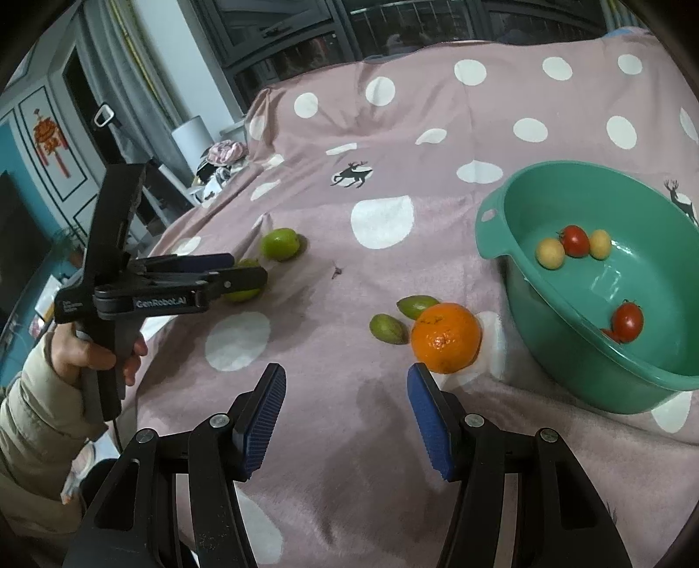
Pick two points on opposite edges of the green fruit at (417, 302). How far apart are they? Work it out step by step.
Actual size ≈ 2.3 cm
Opposite edges: (402, 313), (427, 295)
Size in the image = sqrt((427 - 402)^2 + (313 - 295)^2) = 31 px
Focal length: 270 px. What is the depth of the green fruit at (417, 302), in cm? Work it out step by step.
Depth = focal length * actual size / size in the image = 270 * 2.3 / 31 = 20.0 cm
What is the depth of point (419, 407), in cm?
9.9
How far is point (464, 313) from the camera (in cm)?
14.6
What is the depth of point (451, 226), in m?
0.23
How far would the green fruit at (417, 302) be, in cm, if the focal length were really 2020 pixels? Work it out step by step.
Depth = focal length * actual size / size in the image = 2020 * 2.3 / 31 = 149.9 cm
